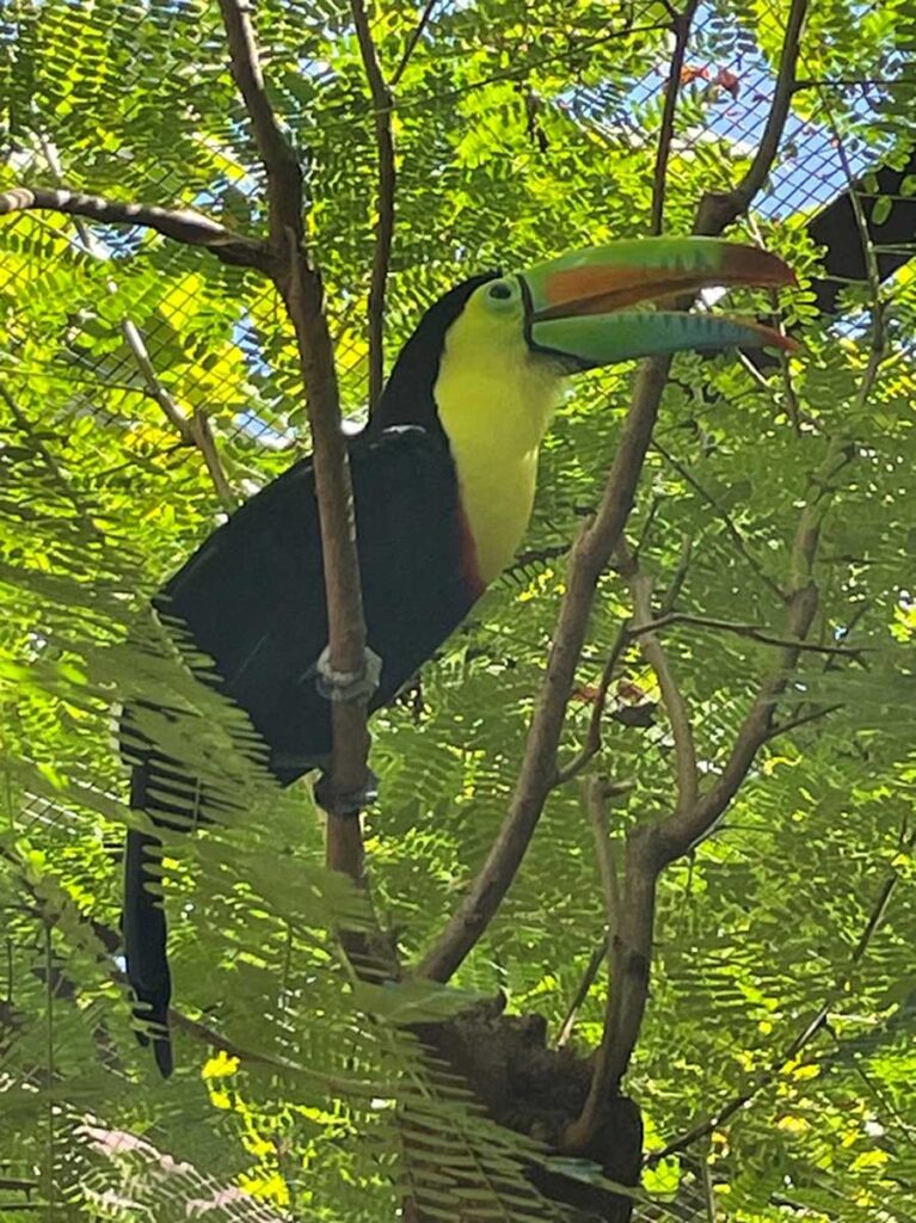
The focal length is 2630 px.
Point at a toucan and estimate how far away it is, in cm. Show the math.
Position in the image: (409, 518)
Edges: (128, 971), (659, 238)
Span in the image = √((659 − 128)² + (971 − 238)²) = 905 px
True span ≈ 46.0 cm
Distance = focal length × true span / span in the image = 2630 × 46.0 / 905 = 133.7 cm
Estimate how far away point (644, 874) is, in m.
1.191
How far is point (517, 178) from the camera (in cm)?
138.4
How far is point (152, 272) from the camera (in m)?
1.362
